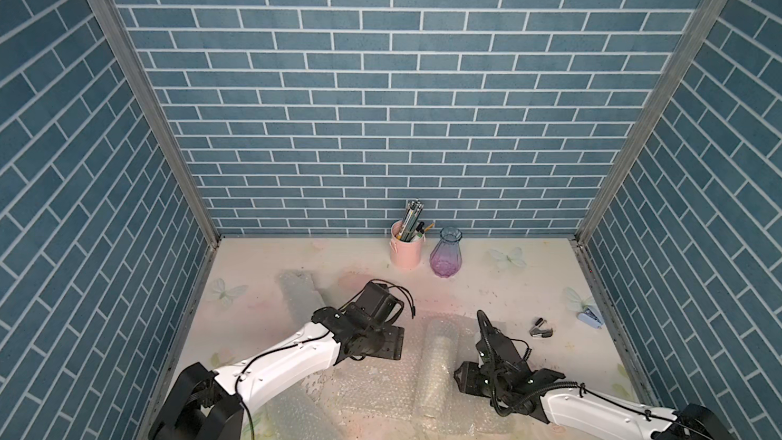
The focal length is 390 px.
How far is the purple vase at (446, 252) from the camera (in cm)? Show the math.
Real span ≈ 15.2 cm
Edges: (446, 225), (446, 278)
Span in the image = 278 − 225 = 53 px
Depth = focal length × real span / span in the image = 390 × 15.2 / 53 = 111.8 cm
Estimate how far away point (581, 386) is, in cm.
57.5
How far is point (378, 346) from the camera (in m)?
0.749
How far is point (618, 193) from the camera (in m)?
1.109
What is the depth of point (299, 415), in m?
0.799
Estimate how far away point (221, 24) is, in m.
0.808
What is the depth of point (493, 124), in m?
0.979
